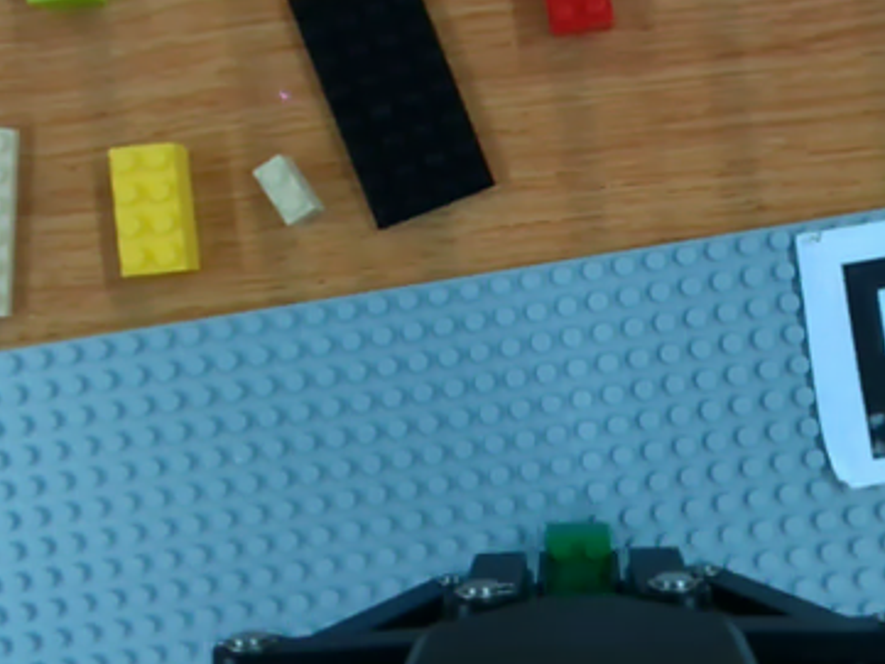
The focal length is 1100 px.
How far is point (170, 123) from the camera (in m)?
0.286
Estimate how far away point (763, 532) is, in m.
0.280
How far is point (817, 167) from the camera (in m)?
0.281
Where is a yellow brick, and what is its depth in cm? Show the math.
Location: (153, 197)
Edge pixels: (147, 144), (160, 273)
Size in pixels = √((160 − 147)² + (273 − 144)²) = 130 px
Physical size ≈ 3.2 cm
Depth = focal length × physical size ÷ size in pixels = 1100 × 3.2 ÷ 130 = 27.1 cm
